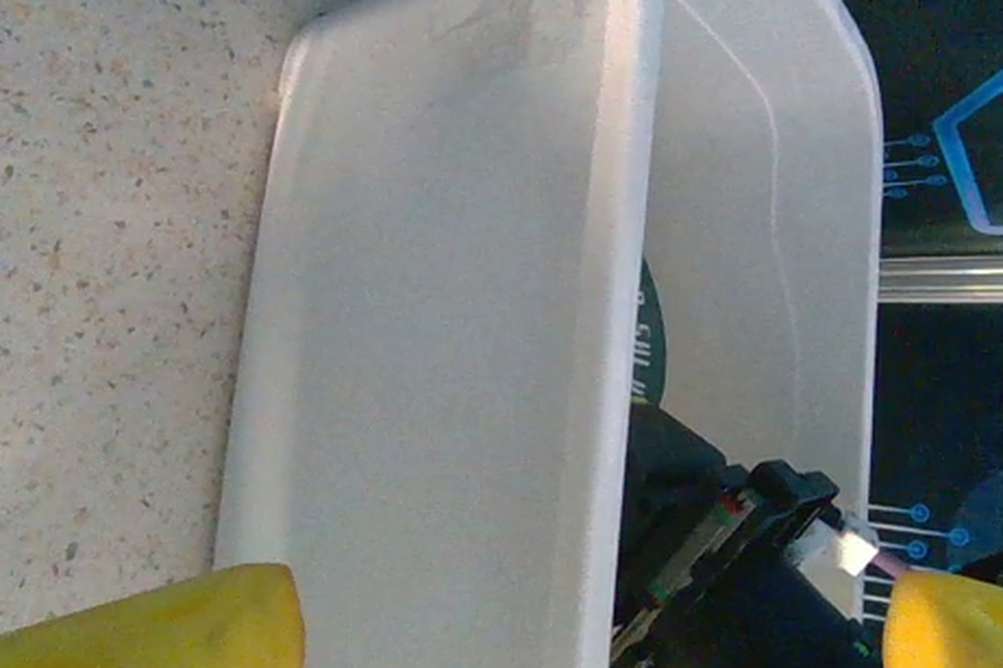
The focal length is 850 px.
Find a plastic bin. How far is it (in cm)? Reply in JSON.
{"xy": [484, 120], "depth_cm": 25.5}
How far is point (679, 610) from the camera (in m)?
0.265
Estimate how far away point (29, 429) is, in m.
0.258
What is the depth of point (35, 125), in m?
0.259
